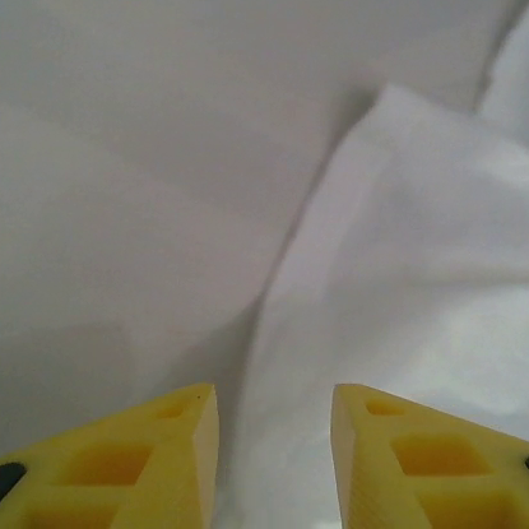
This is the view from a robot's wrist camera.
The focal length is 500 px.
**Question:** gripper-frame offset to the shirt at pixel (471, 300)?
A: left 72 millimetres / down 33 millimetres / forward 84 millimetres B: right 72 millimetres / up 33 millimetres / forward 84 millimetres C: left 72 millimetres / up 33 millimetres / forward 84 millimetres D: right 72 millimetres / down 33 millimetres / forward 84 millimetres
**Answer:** D

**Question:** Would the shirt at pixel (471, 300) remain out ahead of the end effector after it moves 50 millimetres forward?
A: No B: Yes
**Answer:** B

